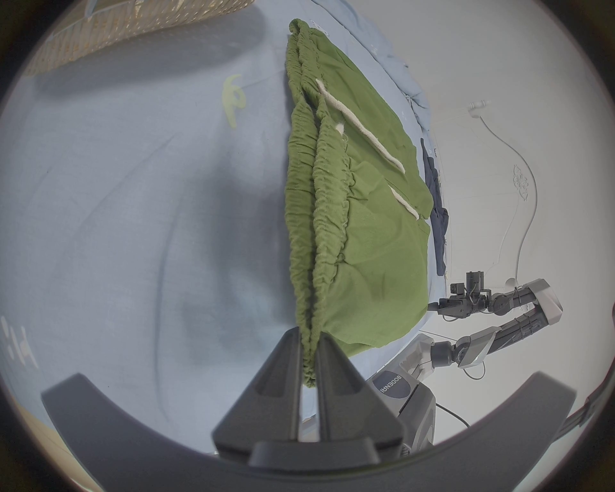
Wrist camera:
(1) how far behind the spot at pixel (189, 230), depth-wise, is the spot at pixel (350, 279) (m)?
Solution: 0.031m
(2) Tell me how far it is between the spot at pixel (222, 220) and the spot at pixel (288, 367). [m]
Solution: 0.085m
(3) What's the camera depth reading for the spot at pixel (222, 220) (m)?
Solution: 0.091m
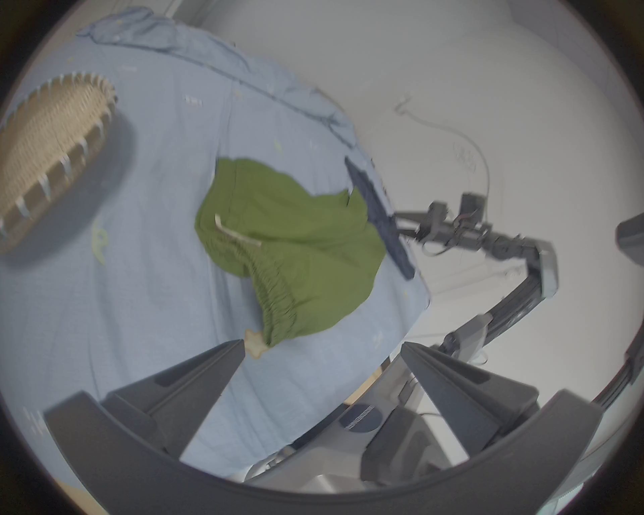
(4) Tell me how far it is between the spot at pixel (347, 107) and the spot at pixel (394, 150). [m]
Solution: 0.880m
(5) What's the camera depth reading for the spot at pixel (423, 111) (m)?
Solution: 0.881m
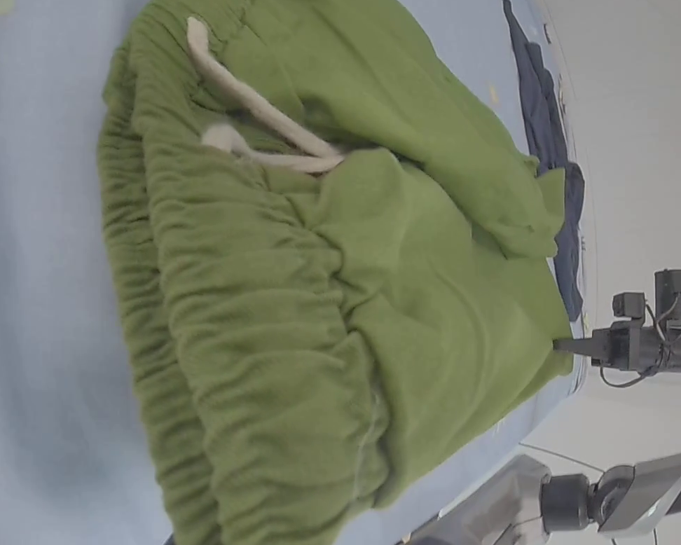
(6) Tell me how far it is between the spot at pixel (491, 43) and the spot at pixel (65, 60). [m]
Solution: 0.554m
(7) What's the camera depth reading for the spot at pixel (491, 43) (m)?
Solution: 0.482m
